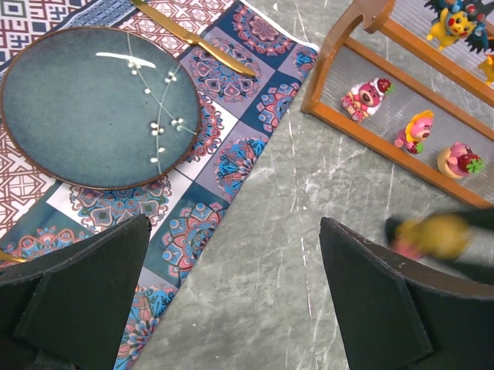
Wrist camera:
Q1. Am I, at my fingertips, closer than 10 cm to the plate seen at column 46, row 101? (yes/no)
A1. no

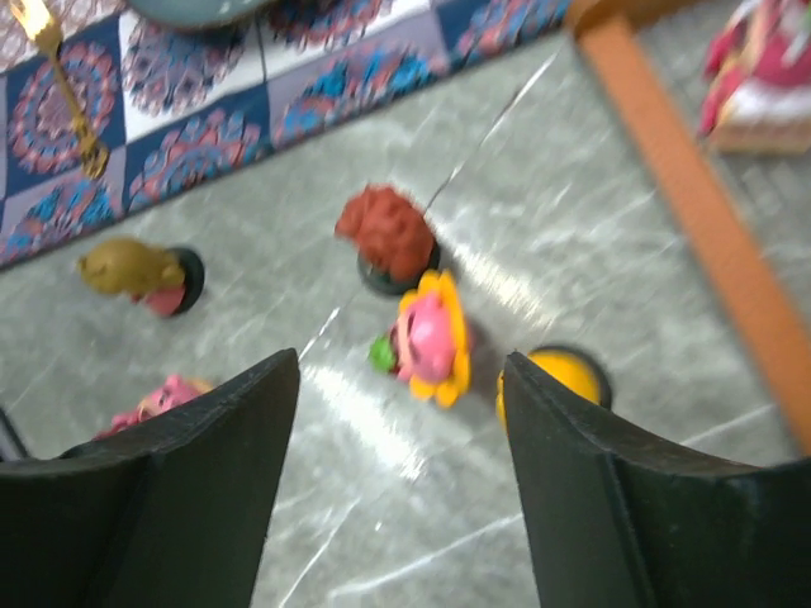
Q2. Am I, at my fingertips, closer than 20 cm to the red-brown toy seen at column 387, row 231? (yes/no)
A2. yes

